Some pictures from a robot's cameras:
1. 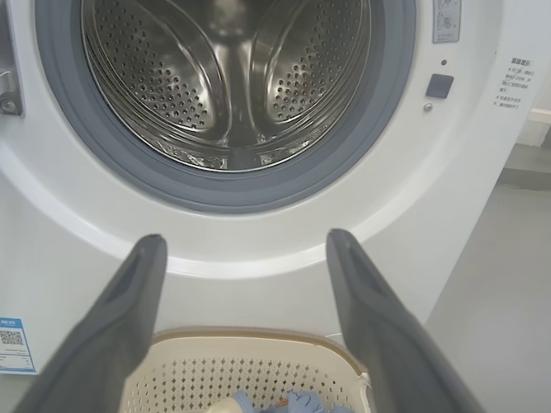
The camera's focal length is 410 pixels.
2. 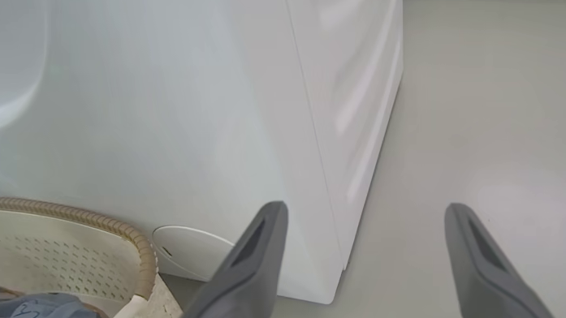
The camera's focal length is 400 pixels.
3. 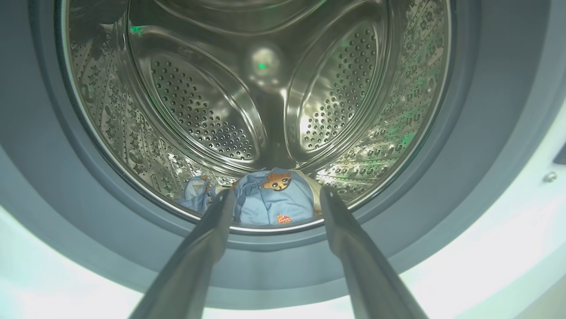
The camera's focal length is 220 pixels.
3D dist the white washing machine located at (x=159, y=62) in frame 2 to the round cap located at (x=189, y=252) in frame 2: 21.2 cm
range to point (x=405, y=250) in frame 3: 17.6 cm
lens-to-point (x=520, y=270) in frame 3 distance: 16.1 cm
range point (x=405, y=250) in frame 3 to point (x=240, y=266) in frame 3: 14.6 cm
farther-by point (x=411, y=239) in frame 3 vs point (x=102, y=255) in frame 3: 3.4 cm
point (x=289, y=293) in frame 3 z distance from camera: 19.6 cm
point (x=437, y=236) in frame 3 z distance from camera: 16.2 cm
